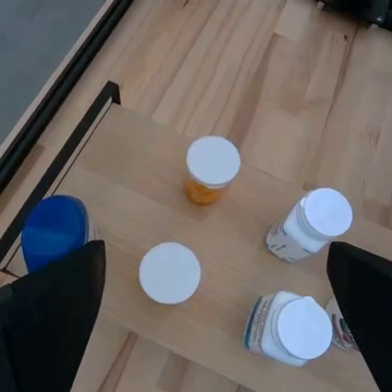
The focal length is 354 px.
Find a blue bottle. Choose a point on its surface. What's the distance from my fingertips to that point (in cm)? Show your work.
Where the fingertips would meet: at (224, 260), depth ≈ 11.0 cm
Blue bottle: at (54, 231), depth ≈ 22.8 cm
Ahead = object depth − fingertip depth = 22.8 − 11.0 = 11.8 cm
Right of the fingertips ≈ -10.0 cm
Down from the fingertips ≈ 0.2 cm
Total distance = √(ahead² + right² + down²) = √(11.8² + (-10.0)² + 0.2²) = 15.5 cm
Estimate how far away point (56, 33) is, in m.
1.61
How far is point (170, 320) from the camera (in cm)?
30.9
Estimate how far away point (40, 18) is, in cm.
163.0
